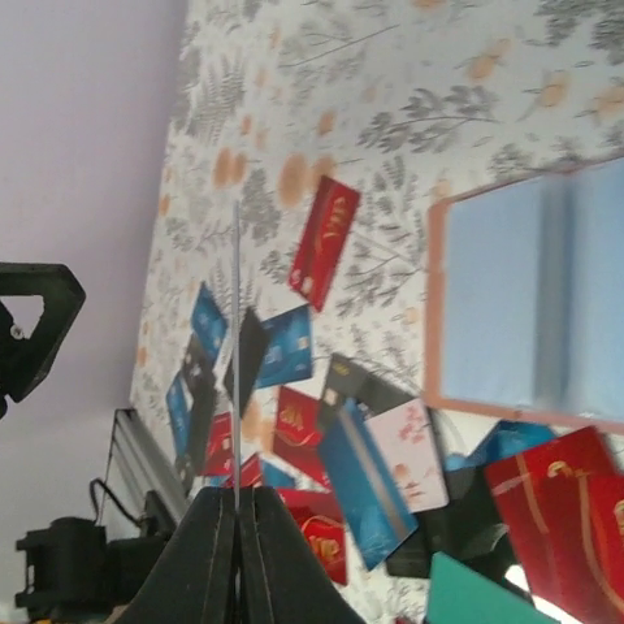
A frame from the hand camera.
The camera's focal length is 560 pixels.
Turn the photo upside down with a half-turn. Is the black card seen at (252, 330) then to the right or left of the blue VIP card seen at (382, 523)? Right.
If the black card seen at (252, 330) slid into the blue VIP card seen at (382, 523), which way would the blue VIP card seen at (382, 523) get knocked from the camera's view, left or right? Right.
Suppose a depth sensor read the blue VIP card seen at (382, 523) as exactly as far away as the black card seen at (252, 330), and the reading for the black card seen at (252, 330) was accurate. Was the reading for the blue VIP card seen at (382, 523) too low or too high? Too high.
